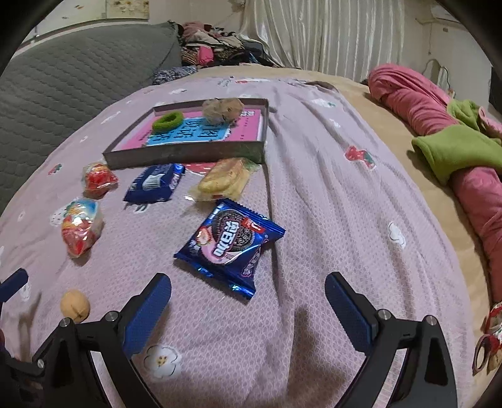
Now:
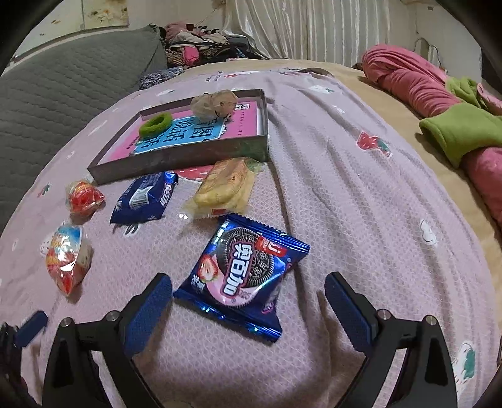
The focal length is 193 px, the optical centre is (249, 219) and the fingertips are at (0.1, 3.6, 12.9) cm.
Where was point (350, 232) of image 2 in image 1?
[321, 223]
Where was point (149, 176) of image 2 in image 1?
[160, 166]
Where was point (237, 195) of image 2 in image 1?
[233, 186]
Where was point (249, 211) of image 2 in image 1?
[241, 200]
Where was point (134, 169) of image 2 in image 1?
[145, 159]
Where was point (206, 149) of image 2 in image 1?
[212, 148]
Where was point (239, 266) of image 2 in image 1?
[228, 236]
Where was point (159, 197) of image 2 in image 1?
[169, 183]
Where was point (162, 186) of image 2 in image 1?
[171, 175]
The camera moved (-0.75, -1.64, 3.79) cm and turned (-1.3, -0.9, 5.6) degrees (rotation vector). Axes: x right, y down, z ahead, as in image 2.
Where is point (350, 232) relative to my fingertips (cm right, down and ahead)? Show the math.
In image 1: (321, 223)
Lens distortion: too large to triangulate
Depth by eye ≈ 14.0 cm
Right of the camera ≈ 8.2 cm
Down from the camera ≈ 1.0 cm
From the fingertips = (right, down, depth) − fingertips = (8.2, 1.0, 14.0) − (0.1, 3.6, 12.9) = (8.1, -2.6, 1.1) cm
Would closing now pinch that exact spot? no
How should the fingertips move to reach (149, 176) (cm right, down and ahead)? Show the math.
In image 1: (160, 166)
Lens distortion: too large to triangulate
Depth by eye ≈ 19.6 cm
Right of the camera ≈ -11.4 cm
Down from the camera ≈ -4.9 cm
From the fingertips = (right, down, depth) − fingertips = (-11.4, -4.9, 19.6) − (0.1, 3.6, 12.9) = (-11.5, -8.5, 6.7) cm
Would closing now pinch that exact spot? no
